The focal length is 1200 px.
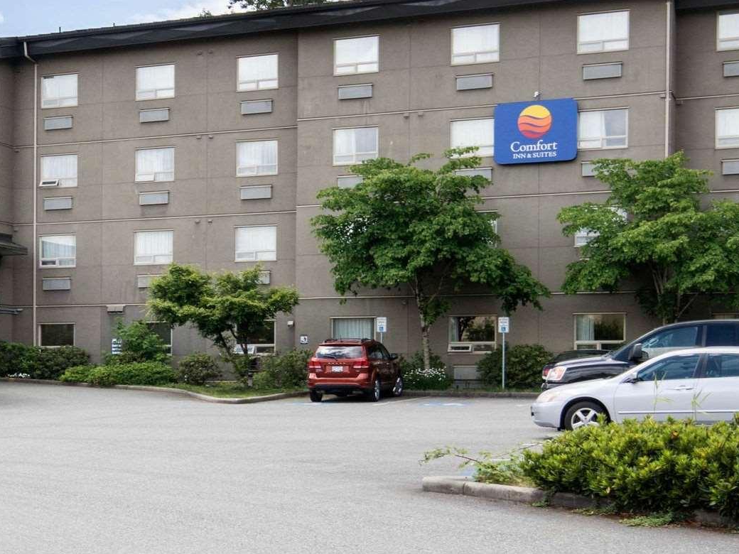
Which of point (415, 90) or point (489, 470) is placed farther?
point (415, 90)

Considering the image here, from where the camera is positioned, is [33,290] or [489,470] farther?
[33,290]

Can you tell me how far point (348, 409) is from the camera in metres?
29.6

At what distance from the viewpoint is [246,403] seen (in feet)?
108

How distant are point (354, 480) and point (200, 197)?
32.4m

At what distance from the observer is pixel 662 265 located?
39119mm

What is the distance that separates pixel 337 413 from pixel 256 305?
1187cm

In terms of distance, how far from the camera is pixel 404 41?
44.0 metres

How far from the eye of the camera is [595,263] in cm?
3838

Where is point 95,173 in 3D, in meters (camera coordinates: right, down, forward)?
(-10.74, -4.02, 46.97)

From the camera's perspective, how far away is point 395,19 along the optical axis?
44051mm

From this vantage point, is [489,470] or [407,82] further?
[407,82]

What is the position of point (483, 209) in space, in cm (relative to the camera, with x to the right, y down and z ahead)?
(369, -217, 4174)

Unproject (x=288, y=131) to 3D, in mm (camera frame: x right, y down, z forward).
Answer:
(-3122, -5322, 45596)

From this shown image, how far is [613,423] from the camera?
490 inches

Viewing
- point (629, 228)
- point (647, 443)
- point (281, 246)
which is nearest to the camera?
point (647, 443)

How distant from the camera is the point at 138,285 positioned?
45.5 m

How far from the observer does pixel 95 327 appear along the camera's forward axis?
4562cm

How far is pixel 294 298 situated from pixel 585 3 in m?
13.6

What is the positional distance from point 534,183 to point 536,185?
9cm

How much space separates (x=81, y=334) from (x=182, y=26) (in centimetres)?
1220

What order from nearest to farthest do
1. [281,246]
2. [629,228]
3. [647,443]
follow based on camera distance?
[647,443]
[629,228]
[281,246]

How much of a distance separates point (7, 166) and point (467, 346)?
1982 centimetres
